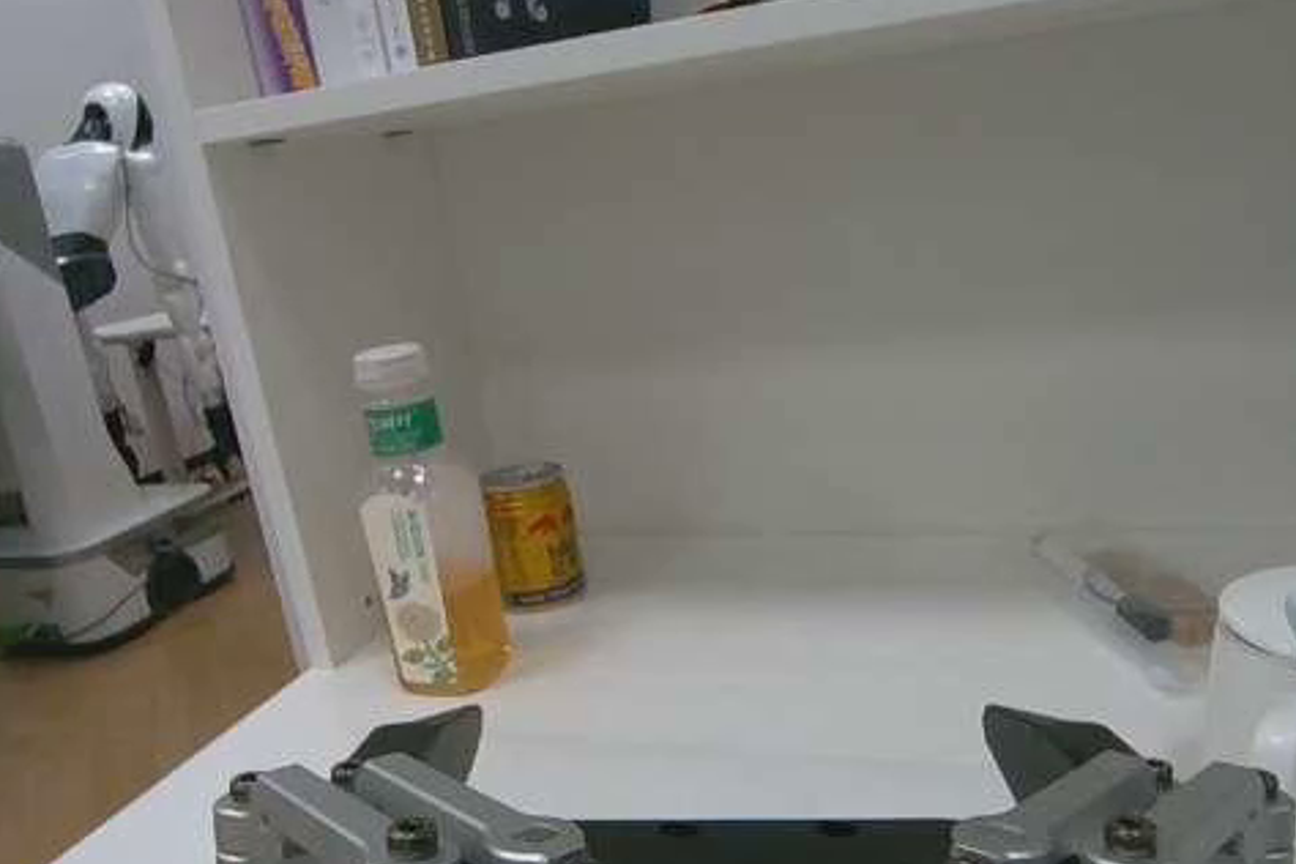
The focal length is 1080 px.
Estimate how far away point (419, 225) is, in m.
0.792
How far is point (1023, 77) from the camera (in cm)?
65.7
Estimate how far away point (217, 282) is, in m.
0.614
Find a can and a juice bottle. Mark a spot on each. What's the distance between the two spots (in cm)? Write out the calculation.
Can: at (531, 531), depth ≈ 71.5 cm
Juice bottle: at (425, 526), depth ≈ 59.6 cm
Difference across the image ≈ 4.4 cm
Depth difference = 71.5 − 59.6 = 11.9 cm
Straight-line distance = √(difference across the image² + depth difference²) = √(4.4² + 11.9²) = 12.7 cm
